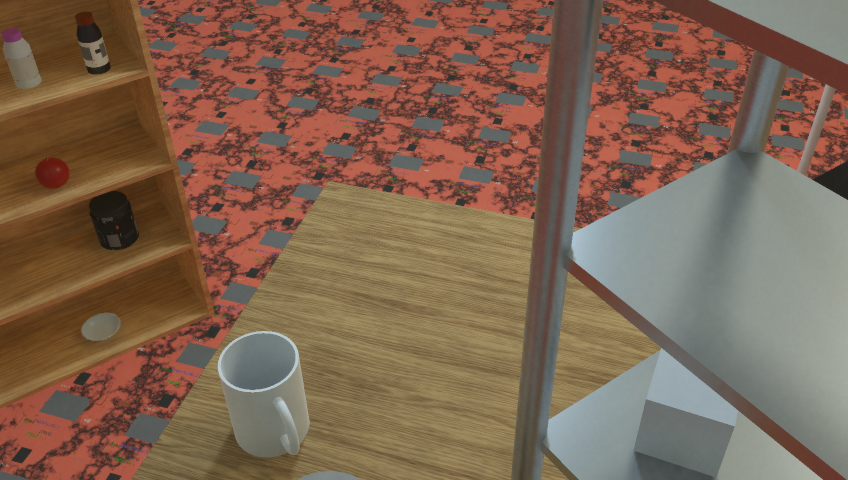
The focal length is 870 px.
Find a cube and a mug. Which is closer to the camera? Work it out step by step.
Cube: at (684, 419), depth: about 50.1 cm
Mug: at (266, 405), depth: about 86.6 cm
Depths: 50.1 < 86.6
Answer: cube
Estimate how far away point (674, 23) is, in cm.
313.0
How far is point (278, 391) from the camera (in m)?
0.861
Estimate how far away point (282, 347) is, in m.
0.917
